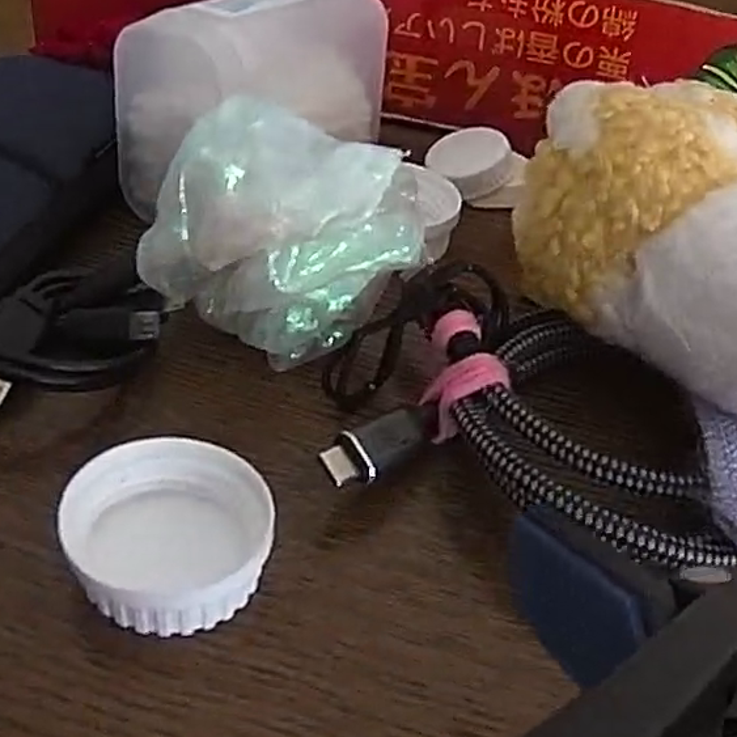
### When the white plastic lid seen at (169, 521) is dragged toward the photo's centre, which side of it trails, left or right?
left

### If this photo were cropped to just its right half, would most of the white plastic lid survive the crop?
no

